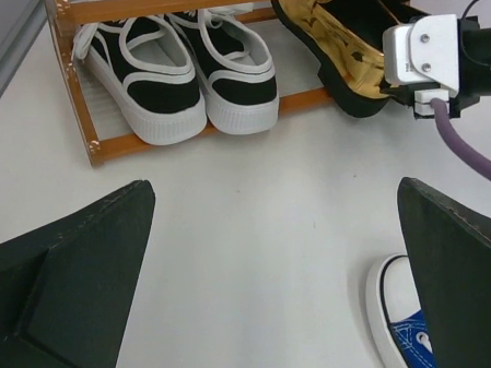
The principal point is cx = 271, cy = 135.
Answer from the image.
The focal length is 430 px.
Estimate the position of the ribbed white sole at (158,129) with respect to the gripper's fingertips: three numbers x, y, z in centimeters, camera axes x right, y down, z forward.
(-11.1, -2.4, 26.8)

Describe the sneaker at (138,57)'s position with the gripper's fingertips as the reference point: three values x, y, z in centimeters, camera axes x right, y down, z forward.
(-13.0, -9.5, 26.7)

